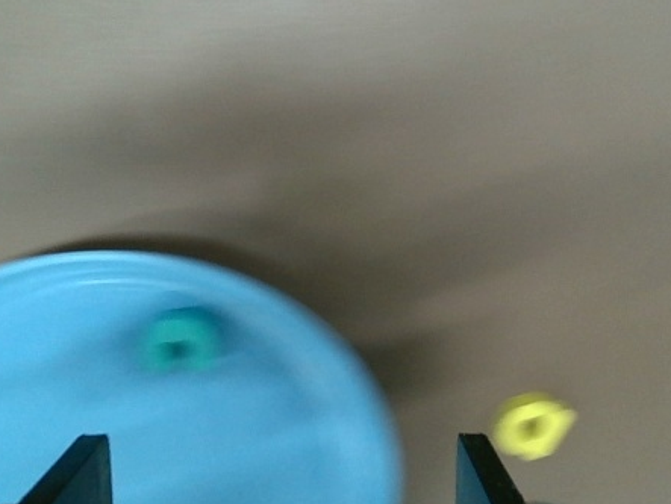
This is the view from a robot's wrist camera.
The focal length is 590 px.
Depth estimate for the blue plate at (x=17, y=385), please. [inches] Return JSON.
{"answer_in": 8.2}
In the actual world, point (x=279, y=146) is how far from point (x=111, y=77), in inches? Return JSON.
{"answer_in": 2.3}
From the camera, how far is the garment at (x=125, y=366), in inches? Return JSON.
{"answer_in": null}
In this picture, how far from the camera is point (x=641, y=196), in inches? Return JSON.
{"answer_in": 8.9}
